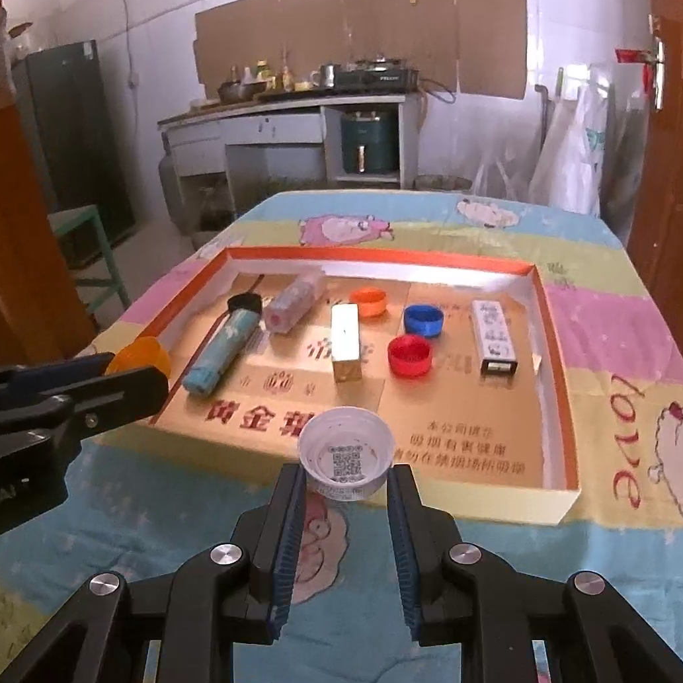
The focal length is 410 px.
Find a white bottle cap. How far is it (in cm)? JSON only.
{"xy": [344, 447], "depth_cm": 13.1}
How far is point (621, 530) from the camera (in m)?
0.173
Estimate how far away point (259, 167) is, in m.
1.892
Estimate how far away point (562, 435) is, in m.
0.201
